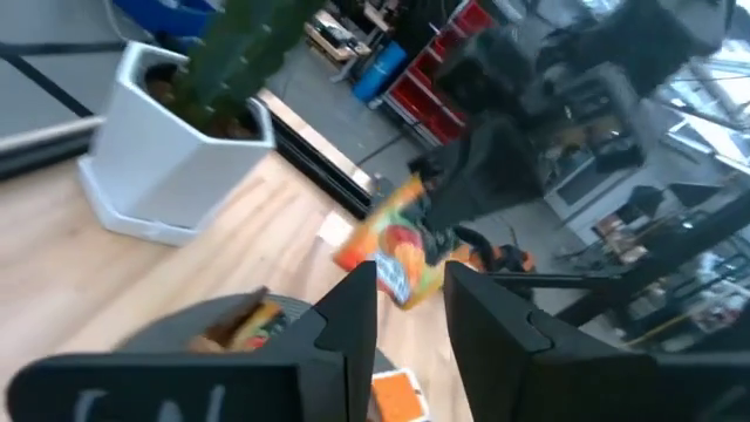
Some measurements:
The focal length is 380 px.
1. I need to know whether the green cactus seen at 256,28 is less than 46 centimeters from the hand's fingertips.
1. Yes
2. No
1
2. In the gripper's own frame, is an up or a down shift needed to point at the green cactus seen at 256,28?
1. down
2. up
2
